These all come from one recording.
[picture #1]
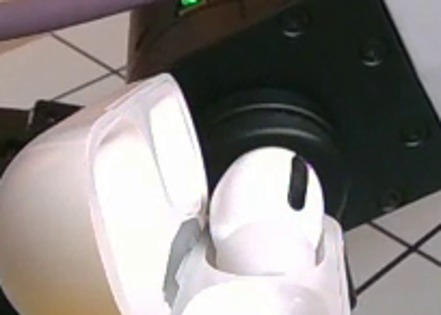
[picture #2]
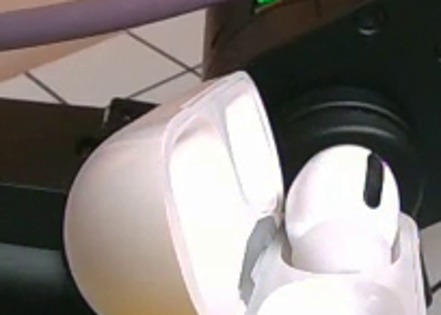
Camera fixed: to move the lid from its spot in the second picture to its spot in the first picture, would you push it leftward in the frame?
Yes
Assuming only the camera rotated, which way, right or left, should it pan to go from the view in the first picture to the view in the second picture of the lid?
Left
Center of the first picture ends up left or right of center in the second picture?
Right
